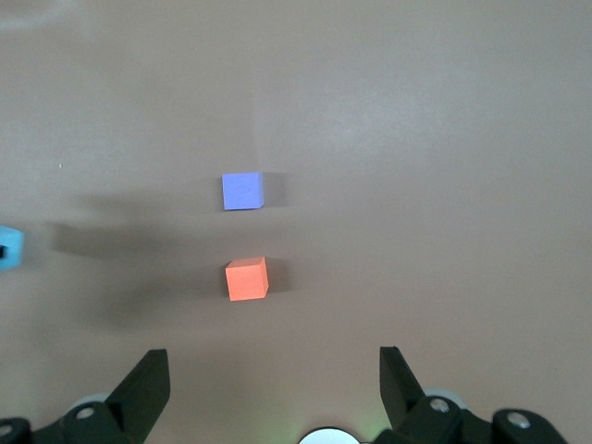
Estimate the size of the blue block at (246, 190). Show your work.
Physical size ≈ 6.7 cm
Opposite edges: (223, 192), (262, 189)
Apparent size = √((262 - 223)² + (192 - 189)²) = 39 px
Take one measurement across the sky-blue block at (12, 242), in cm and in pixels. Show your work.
Physical size ≈ 7.4 cm
Opposite edges: (12, 228), (12, 267)
Apparent size = 267 - 228 = 39 px
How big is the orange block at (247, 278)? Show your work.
Physical size ≈ 7.1 cm
Opposite edges: (226, 281), (267, 277)
Apparent size = √((267 - 226)² + (281 - 277)²) = 41 px
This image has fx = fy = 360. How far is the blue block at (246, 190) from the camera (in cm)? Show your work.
Distance = focal length × physical size / apparent size = 360 × 6.7 / 39 = 61.8 cm
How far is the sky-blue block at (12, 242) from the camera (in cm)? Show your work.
Distance = focal length × physical size / apparent size = 360 × 7.4 / 39 = 68.3 cm
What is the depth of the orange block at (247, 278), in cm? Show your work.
Distance = focal length × physical size / apparent size = 360 × 7.1 / 41 = 62.3 cm
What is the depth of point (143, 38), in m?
0.62
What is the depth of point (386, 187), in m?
0.65
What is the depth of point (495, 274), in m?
0.67
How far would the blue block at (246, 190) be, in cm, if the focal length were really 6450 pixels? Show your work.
Distance = focal length × physical size / apparent size = 6450 × 6.7 / 39 = 1108.1 cm
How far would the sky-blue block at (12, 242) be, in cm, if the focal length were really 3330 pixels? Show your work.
Distance = focal length × physical size / apparent size = 3330 × 7.4 / 39 = 631.8 cm
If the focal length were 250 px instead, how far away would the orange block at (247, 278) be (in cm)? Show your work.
Distance = focal length × physical size / apparent size = 250 × 7.1 / 41 = 43.3 cm
